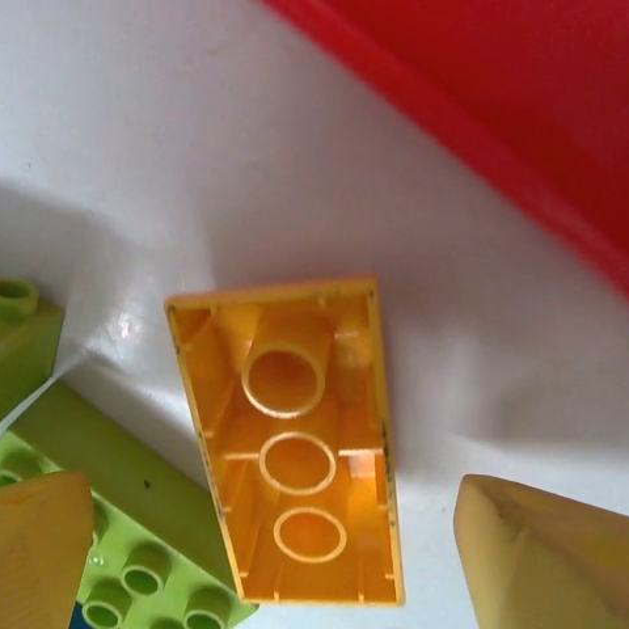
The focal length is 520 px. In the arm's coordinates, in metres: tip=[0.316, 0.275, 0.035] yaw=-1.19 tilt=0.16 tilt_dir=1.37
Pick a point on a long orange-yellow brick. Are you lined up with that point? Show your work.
Long orange-yellow brick: at (296, 439)
Going straight down, the gripper lands at: (274, 498)
Offset right in the image ≈ 0.004 m
Offset up in the image ≈ 0.012 m
Image right, in the arm's axes = (cos(yaw), sin(yaw)) = (cos(-1.19), sin(-1.19)) = (0.372, -0.928)
Image up, in the arm's axes = (-sin(yaw), cos(yaw)) = (0.928, 0.372)
Move = offset right × image right + offset up × image up = 0.004 × (0.372, -0.928) + 0.012 × (0.928, 0.372) = (0.013, 0.001) m
New position = tip + move = (0.316, 0.275) + (0.013, 0.001) = (0.329, 0.276) m
Length of the move = √(0.013² + 0.001²) = 0.013 m
Lined up (within 0.02 m)? 0.013 < 0.02, so yes
